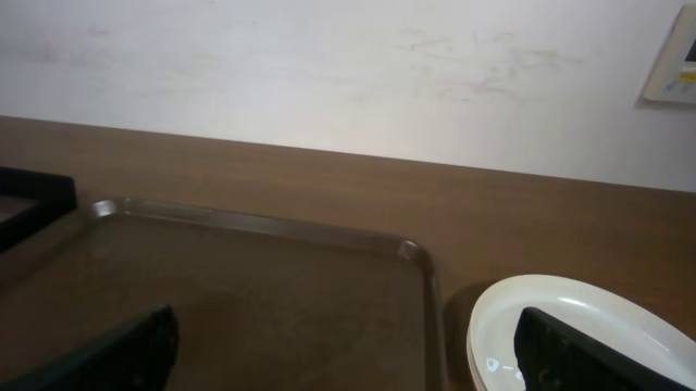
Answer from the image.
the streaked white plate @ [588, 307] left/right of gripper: right
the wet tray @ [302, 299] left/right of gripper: left
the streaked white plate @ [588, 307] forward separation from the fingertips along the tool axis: 17.3cm
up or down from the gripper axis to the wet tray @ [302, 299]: down
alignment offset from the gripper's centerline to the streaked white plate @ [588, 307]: right 21.8cm; down 15.3cm
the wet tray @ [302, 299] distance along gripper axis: 18.3cm
